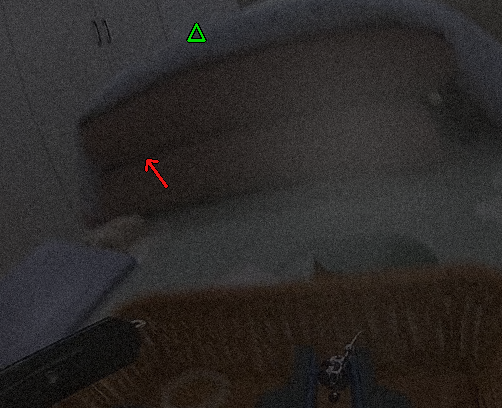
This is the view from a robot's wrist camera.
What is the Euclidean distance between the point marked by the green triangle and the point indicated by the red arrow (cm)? 23.1cm
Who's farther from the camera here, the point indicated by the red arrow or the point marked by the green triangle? the point indicated by the red arrow
